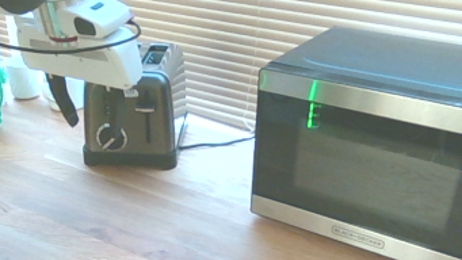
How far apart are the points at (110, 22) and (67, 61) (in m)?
0.114
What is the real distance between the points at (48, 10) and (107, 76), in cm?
11.2
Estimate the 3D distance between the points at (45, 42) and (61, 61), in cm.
3.4
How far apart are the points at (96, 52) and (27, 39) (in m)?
0.124
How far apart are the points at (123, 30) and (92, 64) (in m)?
0.067
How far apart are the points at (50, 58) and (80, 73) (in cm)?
5.3
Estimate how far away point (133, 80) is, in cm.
72.0
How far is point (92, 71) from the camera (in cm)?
73.9
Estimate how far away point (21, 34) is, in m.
0.768
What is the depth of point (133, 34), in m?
0.709
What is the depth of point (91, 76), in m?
0.747
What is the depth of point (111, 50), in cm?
68.8
